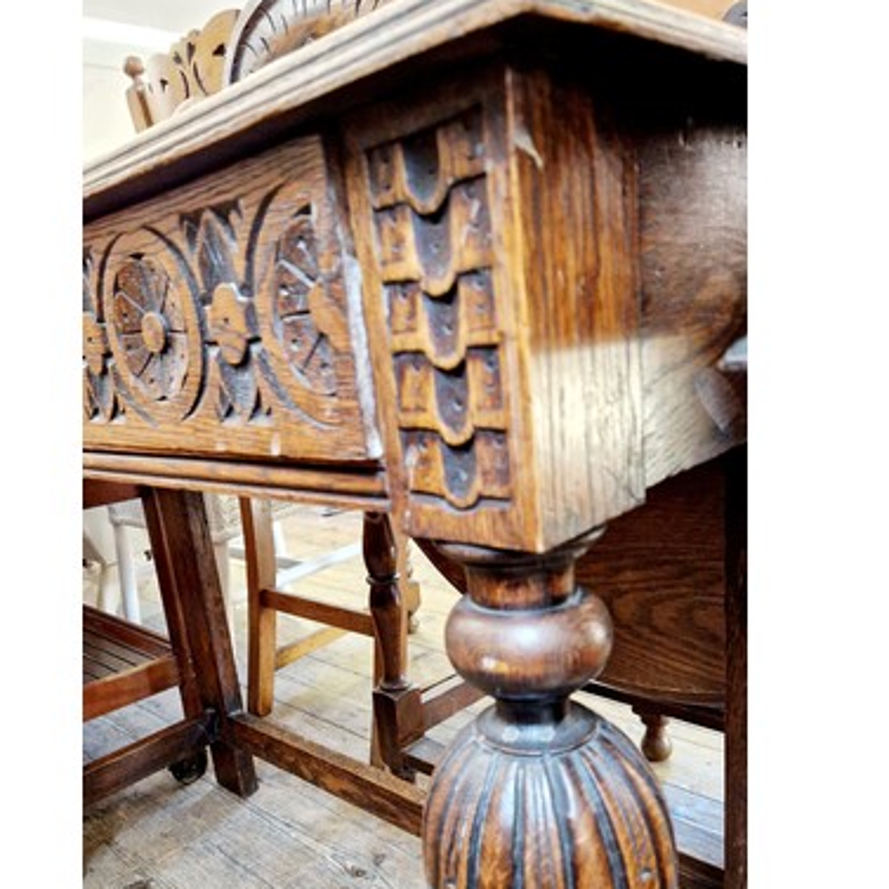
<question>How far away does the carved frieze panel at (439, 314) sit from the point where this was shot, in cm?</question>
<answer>roughly 33 cm</answer>
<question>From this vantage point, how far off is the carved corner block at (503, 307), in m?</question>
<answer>roughly 0.32 m</answer>
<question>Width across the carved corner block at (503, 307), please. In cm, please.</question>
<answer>roughly 8 cm</answer>
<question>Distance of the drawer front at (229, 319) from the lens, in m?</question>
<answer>roughly 0.39 m</answer>
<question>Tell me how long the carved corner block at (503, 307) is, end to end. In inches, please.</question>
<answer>roughly 6 in</answer>
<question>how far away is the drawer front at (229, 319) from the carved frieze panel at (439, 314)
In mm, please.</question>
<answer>roughly 99 mm</answer>
